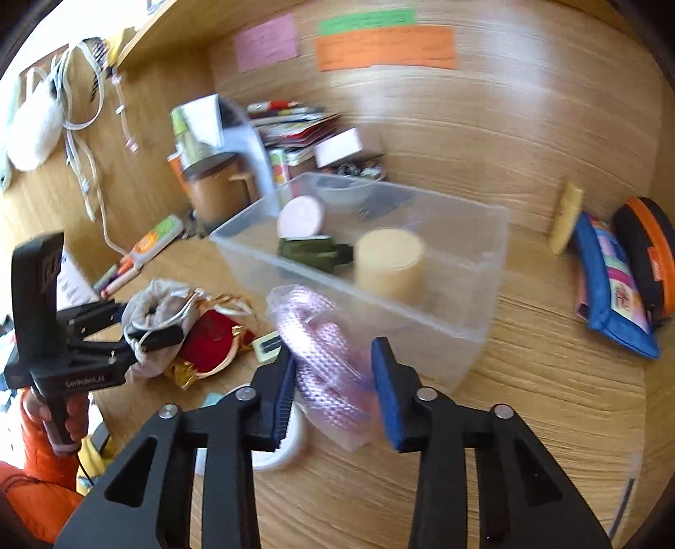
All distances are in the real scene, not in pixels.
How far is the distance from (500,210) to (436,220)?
0.071 m

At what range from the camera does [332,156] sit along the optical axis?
328 millimetres

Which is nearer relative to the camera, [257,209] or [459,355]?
[459,355]

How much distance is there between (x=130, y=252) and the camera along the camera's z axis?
37.0 centimetres

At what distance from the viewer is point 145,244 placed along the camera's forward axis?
1.199 ft

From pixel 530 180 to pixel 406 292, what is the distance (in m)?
0.265

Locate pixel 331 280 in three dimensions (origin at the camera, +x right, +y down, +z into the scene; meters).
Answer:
(-0.001, 0.000, 0.170)

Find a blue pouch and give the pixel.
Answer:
[608, 275]

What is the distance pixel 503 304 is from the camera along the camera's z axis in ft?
0.724

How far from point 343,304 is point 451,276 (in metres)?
0.143

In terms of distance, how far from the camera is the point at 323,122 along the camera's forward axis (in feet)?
1.067

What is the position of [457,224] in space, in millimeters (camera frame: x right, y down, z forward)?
(129, -59, 245)

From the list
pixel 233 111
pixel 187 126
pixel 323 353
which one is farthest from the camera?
pixel 187 126

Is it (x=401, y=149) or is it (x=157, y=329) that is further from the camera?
(x=401, y=149)

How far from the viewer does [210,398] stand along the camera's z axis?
0.187 m

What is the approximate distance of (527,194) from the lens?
0.272 m

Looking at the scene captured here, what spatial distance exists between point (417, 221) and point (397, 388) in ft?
0.751

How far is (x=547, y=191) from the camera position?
0.817 feet
